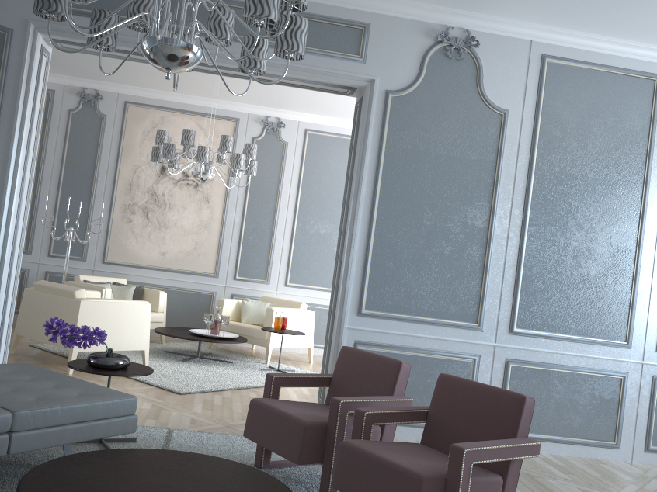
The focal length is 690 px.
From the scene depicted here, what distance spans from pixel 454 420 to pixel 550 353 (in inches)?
75.4

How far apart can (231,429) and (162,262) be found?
157 inches

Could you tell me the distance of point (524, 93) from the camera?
4.53m

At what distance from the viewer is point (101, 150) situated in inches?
300

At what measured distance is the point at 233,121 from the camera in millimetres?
7852

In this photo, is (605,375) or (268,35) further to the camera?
(605,375)

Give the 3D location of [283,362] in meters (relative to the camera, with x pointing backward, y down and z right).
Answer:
(-7.00, 1.19, -0.46)

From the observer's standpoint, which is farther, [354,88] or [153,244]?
[153,244]

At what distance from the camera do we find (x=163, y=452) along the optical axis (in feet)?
8.52

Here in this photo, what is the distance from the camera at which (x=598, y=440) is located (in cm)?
457

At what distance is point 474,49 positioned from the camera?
4470 millimetres

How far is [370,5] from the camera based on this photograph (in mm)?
4361

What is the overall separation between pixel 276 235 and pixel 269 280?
20.6 inches

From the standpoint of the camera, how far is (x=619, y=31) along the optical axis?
4.42 m

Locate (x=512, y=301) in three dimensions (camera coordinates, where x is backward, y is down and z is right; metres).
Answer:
(-4.49, 0.36, 1.19)

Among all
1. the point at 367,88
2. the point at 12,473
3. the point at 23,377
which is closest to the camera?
the point at 12,473

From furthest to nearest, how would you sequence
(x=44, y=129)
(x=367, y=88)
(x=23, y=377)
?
(x=44, y=129)
(x=367, y=88)
(x=23, y=377)

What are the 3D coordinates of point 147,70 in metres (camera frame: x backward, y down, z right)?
(-6.83, -1.76, -1.81)

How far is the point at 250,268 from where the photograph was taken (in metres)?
7.86

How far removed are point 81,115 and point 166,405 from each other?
4380 millimetres

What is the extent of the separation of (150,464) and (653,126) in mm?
3892

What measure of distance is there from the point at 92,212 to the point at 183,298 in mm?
1392

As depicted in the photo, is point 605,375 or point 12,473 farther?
point 605,375
